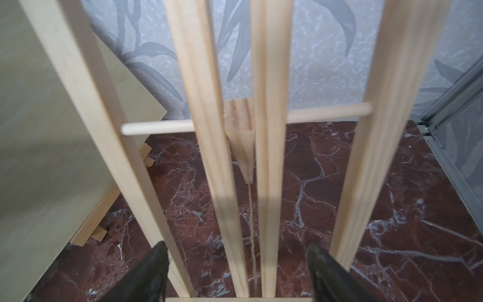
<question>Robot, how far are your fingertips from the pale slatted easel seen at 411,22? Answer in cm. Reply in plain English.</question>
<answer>approx 12.1 centimeters</answer>
